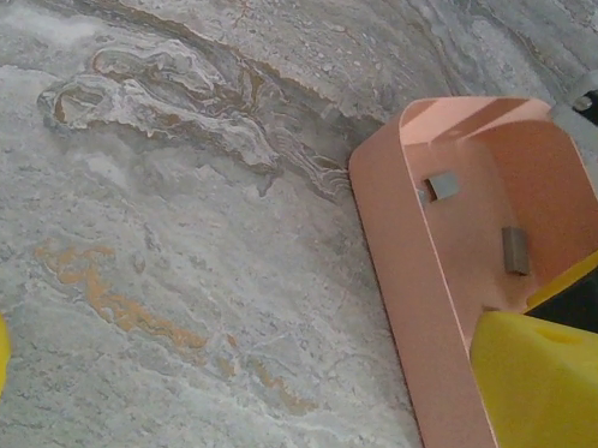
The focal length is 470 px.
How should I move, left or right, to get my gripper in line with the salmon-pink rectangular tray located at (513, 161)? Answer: right
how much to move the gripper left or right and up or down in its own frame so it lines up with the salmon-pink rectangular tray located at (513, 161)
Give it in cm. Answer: 16.1 right; 4.6 down
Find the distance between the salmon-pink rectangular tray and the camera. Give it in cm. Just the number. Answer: 27.4
